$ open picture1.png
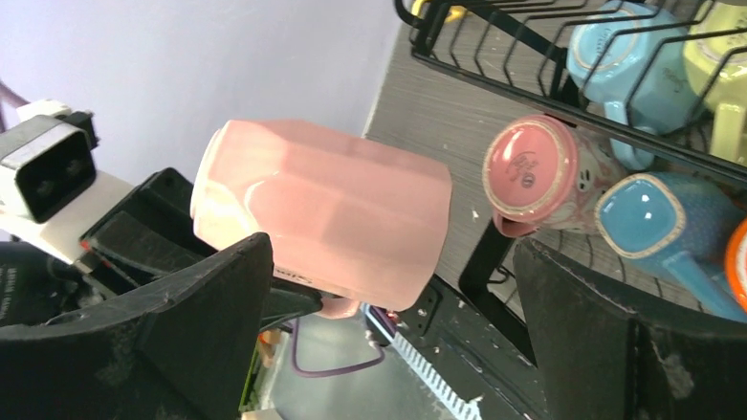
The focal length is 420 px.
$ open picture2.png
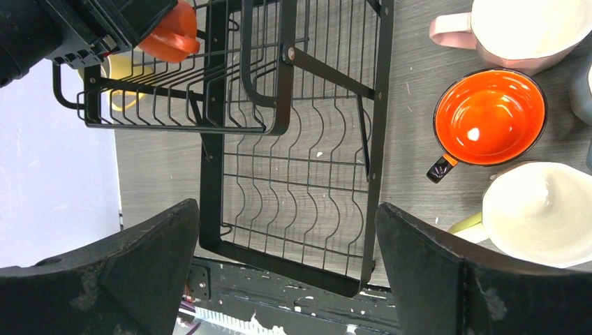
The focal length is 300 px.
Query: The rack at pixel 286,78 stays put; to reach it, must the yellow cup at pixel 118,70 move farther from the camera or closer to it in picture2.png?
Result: Closer
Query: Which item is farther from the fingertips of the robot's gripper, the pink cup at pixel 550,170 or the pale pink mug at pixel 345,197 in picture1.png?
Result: The pink cup
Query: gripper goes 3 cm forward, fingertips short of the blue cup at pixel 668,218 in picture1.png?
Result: Yep
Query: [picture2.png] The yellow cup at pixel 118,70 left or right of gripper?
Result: Left
